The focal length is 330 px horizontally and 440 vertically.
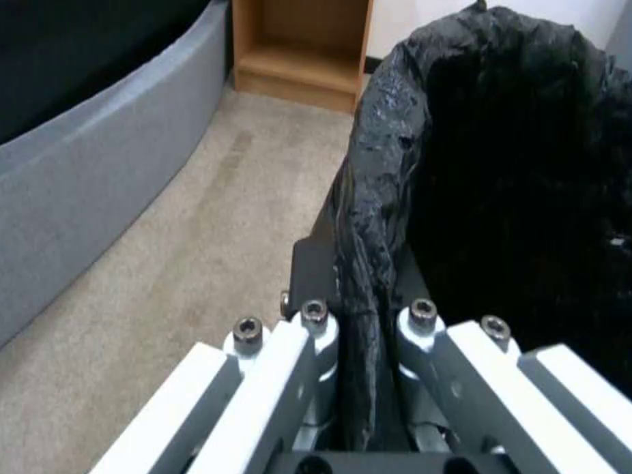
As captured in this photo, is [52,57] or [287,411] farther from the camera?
[52,57]

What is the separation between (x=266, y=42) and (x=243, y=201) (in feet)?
2.082

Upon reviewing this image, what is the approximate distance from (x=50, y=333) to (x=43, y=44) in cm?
31.4

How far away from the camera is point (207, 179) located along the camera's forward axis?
2.518 feet

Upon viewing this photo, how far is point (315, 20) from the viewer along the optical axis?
48.04 inches

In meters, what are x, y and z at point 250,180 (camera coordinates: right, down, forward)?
(-0.154, -0.100, 0.782)

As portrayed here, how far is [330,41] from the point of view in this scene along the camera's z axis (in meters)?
1.243

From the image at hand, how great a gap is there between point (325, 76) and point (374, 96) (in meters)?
0.989

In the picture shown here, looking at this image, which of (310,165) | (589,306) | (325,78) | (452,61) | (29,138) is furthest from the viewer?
(325,78)

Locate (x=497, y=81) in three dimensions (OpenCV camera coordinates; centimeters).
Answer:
(8.6, -5.6, 15.7)

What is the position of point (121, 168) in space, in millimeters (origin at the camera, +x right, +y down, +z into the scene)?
(-353, -93, 598)

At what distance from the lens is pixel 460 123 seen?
0.547 feet

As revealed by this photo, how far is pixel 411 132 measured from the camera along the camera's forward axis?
0.113m

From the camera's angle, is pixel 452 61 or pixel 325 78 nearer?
pixel 452 61

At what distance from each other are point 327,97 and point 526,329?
2.955 ft

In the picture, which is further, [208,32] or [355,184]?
[208,32]

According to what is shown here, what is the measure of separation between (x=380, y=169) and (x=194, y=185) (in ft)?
2.331

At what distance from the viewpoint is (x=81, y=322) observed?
512mm

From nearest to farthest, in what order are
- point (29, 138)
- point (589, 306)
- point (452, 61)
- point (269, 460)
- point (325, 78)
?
point (269, 460)
point (452, 61)
point (589, 306)
point (29, 138)
point (325, 78)

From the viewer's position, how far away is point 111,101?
1.875ft

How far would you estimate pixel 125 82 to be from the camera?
23.99 inches

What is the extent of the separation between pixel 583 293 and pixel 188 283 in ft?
1.785

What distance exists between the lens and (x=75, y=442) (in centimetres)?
40.9
